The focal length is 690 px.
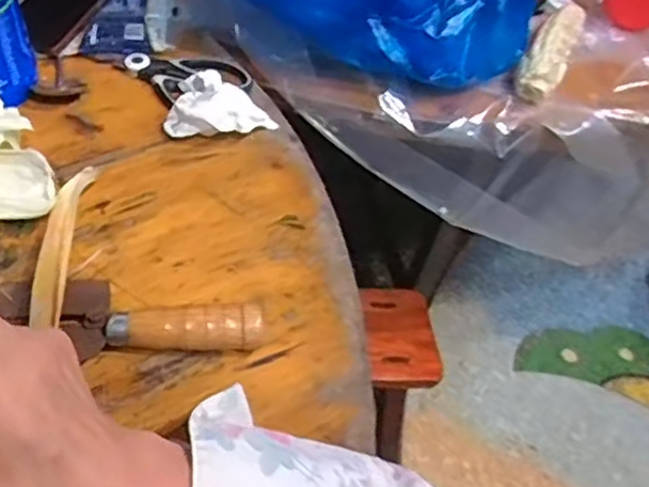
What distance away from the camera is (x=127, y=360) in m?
0.460

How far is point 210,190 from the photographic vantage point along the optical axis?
0.567m

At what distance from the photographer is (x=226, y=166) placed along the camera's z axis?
58.7 centimetres

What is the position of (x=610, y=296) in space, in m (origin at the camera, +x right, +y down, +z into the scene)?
(0.588, 0.107, 1.581)

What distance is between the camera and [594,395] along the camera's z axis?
1.449 m

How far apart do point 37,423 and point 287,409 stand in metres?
0.218

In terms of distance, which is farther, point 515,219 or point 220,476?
point 515,219

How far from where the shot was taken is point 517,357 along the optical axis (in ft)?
4.780

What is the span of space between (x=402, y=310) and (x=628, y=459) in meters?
0.564

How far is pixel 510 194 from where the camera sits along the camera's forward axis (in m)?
0.770

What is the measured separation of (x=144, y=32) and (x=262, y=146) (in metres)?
0.190

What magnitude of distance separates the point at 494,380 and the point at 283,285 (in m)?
0.999

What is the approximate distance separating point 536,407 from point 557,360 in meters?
0.115

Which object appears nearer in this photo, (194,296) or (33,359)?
(33,359)

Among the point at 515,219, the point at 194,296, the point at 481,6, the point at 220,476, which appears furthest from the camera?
the point at 515,219

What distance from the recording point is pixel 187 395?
1.478 ft

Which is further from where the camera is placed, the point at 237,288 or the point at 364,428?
the point at 237,288

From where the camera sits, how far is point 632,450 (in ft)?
4.554

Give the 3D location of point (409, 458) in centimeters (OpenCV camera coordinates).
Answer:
(14.2, 37.8, 128.2)

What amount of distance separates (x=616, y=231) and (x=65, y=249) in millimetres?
663

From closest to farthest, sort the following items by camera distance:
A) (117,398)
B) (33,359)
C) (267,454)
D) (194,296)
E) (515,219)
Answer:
(33,359)
(267,454)
(117,398)
(194,296)
(515,219)

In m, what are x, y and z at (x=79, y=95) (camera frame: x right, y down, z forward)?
(-0.231, -0.140, 0.620)

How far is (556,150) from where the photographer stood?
763mm
